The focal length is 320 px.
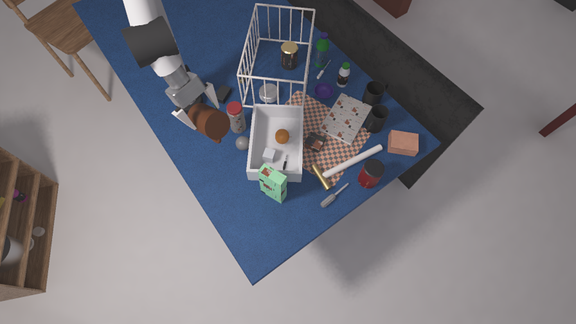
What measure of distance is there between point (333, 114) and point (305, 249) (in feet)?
2.67

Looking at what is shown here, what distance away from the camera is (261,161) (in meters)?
1.26

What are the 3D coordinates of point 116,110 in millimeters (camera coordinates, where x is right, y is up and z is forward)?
(-1161, 349, 2186)

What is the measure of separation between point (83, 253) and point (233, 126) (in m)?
1.20

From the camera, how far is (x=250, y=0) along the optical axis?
66.27 inches

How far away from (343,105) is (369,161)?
33.0 centimetres

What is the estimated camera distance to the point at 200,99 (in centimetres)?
135.1

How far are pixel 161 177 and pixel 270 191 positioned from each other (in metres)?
1.09

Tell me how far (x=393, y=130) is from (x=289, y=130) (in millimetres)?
412

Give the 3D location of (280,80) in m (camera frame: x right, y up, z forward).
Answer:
(-0.027, 0.303, 1.196)

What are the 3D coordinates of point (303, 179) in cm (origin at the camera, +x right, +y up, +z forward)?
(6.0, -6.7, 123.0)

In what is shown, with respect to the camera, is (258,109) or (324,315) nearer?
(258,109)

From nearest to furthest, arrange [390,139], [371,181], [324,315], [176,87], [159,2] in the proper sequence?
[176,87], [159,2], [371,181], [390,139], [324,315]

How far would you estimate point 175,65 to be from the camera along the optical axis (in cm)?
75.9

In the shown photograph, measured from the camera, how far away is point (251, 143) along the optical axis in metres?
1.21

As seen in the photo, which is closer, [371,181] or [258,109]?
[371,181]

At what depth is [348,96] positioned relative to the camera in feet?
4.57

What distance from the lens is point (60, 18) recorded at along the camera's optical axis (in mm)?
1920

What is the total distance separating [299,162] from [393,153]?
0.39m

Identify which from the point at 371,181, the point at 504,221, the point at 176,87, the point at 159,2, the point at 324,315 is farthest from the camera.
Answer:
the point at 504,221

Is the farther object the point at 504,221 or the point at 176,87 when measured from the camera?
the point at 504,221

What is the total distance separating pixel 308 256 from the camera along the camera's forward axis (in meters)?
1.77

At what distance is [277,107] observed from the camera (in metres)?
1.29
